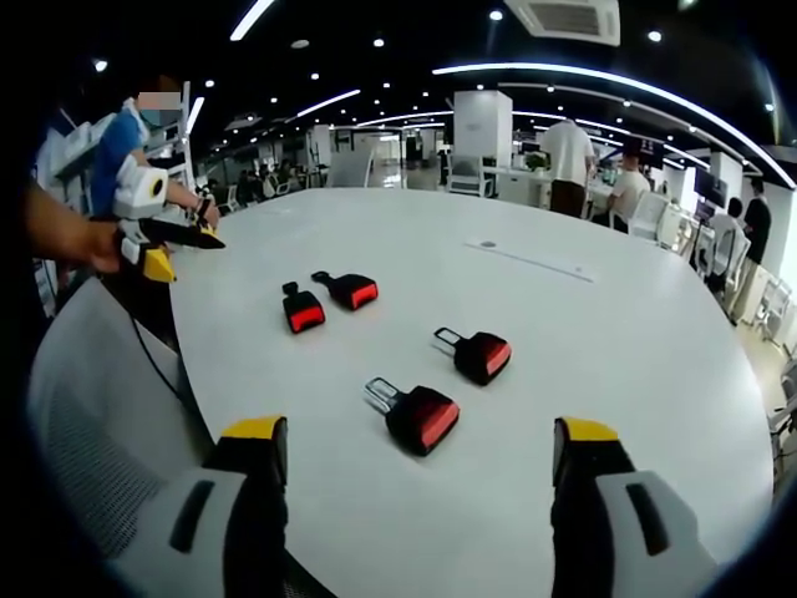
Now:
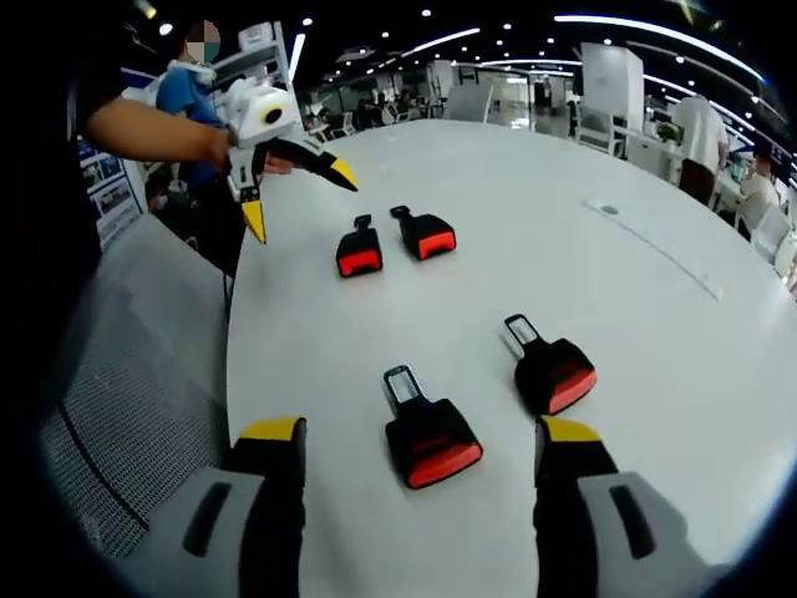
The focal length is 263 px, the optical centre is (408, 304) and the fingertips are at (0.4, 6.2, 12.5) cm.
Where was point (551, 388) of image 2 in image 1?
[484, 357]
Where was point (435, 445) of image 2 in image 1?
[427, 411]
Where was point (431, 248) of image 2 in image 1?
[360, 299]
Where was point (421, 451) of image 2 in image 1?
[419, 417]
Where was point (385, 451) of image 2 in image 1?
[387, 438]
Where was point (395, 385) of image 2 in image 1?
[377, 390]
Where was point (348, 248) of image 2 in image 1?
[294, 308]
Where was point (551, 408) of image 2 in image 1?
[488, 371]
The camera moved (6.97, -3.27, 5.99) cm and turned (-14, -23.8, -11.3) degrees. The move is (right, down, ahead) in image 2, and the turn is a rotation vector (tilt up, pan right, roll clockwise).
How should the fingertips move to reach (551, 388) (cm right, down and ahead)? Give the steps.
Match in image 1: (484, 357)
Lens distortion: too large to triangulate
Estimated depth ≈ 14.2 cm
Right of the camera ≈ 9.0 cm
Down from the camera ≈ 5.3 cm
From the fingertips = (right, down, depth) − fingertips = (9.0, 5.3, 14.2) − (0.4, 6.2, 12.5) = (8.6, -0.9, 1.7) cm
Would closing now pinch that exact spot? no
